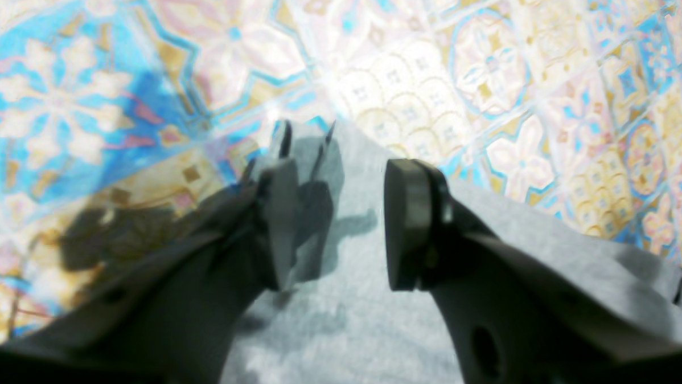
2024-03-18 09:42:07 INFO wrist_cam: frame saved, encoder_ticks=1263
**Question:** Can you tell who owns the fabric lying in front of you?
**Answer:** No, I can't tell who owns it from the photo.

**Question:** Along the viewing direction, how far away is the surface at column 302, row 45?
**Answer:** I'd say 19.4 centimeters.

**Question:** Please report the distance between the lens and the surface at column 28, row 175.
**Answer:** 14.9 centimeters, roughly.

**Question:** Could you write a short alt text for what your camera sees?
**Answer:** Dark gripper fingers above a rumpled grey cloth on a colourful surface with a floral tile pattern.

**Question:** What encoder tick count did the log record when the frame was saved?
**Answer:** 1263 ticks

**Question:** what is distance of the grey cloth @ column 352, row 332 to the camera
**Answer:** Approximately 18.7 centimeters.

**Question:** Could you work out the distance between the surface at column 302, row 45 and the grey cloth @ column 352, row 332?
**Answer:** approx 17.9 centimeters

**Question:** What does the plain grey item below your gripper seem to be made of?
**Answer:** It seems to be made of soft woven or knitted fabric.

